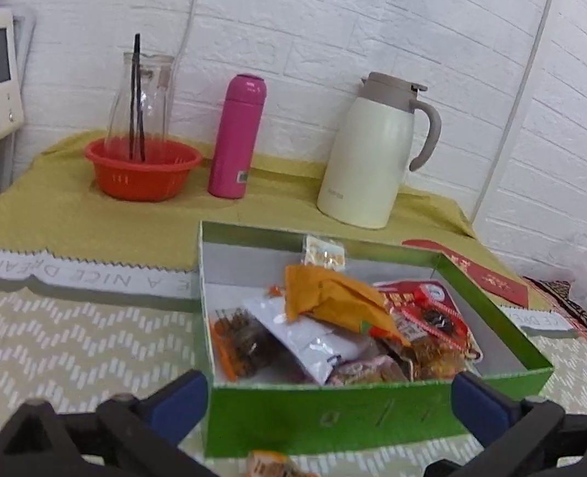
**Question:** Compute the depth of the green box @ [368, 422] in camera coordinates.
1) 24 cm
2) 11 cm
3) 16 cm
4) 34 cm
**Answer:** 1

**Question:** Compute the depth of the table @ [24, 351] in camera coordinates.
1) 61 cm
2) 25 cm
3) 16 cm
4) 39 cm
**Answer:** 2

**Question:** Compute the depth of the red basket @ [142, 168] in camera coordinates.
1) 13 cm
2) 99 cm
3) 51 cm
4) 26 cm
**Answer:** 3

**Question:** Compute the depth of the orange bag @ [335, 299] in camera coordinates.
1) 56 cm
2) 27 cm
**Answer:** 2

**Question:** Compute the depth of the cream jug @ [374, 154] in camera coordinates.
1) 63 cm
2) 41 cm
**Answer:** 1

**Question:** Compute the depth of the white pouch @ [308, 340] in camera coordinates.
1) 12 cm
2) 26 cm
**Answer:** 2

